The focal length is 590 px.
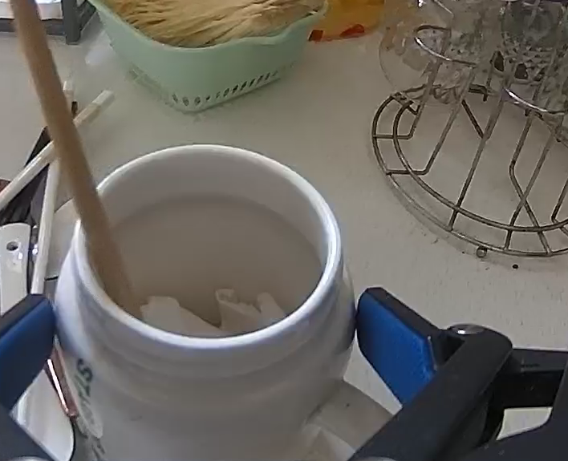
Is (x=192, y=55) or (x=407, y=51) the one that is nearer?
(x=192, y=55)

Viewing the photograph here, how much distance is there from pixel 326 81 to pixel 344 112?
1.52 inches

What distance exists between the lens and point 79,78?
0.397 m

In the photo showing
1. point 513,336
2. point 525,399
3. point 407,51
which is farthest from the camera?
point 407,51

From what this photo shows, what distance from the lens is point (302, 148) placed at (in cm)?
37.0

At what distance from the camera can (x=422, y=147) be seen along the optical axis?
1.244 feet

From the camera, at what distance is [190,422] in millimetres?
114

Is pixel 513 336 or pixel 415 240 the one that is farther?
pixel 415 240

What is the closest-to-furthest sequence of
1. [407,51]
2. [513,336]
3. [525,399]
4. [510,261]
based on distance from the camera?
[525,399]
[513,336]
[510,261]
[407,51]

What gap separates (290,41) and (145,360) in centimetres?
30.1

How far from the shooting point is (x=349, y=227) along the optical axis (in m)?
0.329

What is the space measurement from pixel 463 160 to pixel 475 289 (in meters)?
0.103

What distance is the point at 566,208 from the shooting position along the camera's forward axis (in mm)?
354

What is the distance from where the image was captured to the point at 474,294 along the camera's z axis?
0.999ft

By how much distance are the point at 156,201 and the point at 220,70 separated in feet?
0.728

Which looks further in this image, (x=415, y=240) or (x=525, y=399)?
(x=415, y=240)

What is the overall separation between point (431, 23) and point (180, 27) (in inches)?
6.23

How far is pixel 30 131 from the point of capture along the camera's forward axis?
0.354 meters

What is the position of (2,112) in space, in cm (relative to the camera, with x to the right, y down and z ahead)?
(-19.0, -7.8, 36.4)

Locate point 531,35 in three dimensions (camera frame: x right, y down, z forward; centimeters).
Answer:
(15.7, -11.5, 33.3)

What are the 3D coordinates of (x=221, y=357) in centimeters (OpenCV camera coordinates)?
(-1.1, 2.4, 10.7)

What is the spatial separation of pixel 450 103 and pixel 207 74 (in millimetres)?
183

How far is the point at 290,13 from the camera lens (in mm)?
345
